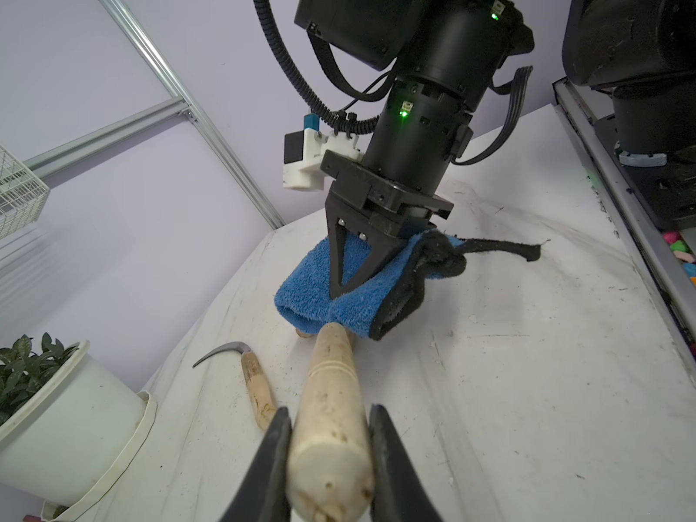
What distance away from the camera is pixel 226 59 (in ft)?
2.176

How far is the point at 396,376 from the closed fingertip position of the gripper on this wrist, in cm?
17.5

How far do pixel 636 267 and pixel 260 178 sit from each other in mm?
805

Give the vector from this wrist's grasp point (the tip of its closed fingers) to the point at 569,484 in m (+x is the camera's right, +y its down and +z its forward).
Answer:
(0.116, 0.057, 0.059)

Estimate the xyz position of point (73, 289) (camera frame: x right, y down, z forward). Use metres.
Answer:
(-0.501, 0.049, 0.512)

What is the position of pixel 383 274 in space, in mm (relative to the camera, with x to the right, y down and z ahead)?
(24, 9, 206)

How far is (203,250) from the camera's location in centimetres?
72.2

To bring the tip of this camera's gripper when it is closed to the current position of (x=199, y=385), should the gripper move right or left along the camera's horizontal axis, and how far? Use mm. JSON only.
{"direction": "left", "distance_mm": 221}

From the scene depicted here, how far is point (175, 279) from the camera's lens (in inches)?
25.70

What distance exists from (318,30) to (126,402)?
49.7cm

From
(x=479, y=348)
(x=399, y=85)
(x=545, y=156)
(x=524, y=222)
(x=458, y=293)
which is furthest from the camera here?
(x=545, y=156)

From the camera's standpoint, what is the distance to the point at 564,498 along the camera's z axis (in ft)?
0.500

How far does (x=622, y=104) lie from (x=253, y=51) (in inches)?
25.98

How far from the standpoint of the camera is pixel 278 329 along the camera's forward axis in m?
0.428

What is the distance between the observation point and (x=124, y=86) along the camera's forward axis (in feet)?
2.096

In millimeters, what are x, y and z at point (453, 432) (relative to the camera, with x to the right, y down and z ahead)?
(70, 108, 202)

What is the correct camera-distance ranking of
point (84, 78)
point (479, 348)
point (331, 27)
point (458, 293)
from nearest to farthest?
point (331, 27)
point (479, 348)
point (458, 293)
point (84, 78)

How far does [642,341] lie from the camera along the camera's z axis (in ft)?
0.603

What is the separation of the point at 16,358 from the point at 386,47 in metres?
0.533

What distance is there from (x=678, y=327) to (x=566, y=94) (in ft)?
1.389

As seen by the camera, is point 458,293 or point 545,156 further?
point 545,156

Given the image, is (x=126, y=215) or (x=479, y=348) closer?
(x=479, y=348)

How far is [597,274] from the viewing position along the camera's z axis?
0.229 m

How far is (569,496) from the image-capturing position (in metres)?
0.152

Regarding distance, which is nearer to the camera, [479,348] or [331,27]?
[331,27]

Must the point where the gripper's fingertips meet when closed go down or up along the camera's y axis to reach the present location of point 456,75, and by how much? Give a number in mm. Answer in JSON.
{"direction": "up", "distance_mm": 149}

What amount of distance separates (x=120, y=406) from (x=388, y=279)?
1.419ft
